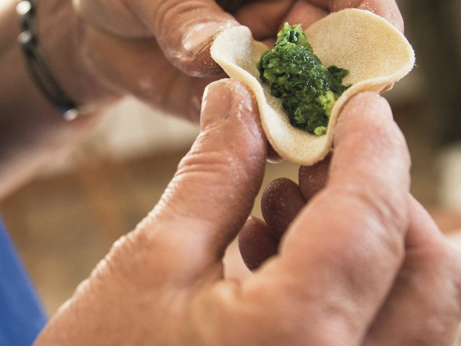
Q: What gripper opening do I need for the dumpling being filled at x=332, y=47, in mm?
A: 48 millimetres
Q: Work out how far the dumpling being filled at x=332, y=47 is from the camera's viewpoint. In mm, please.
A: 249 millimetres
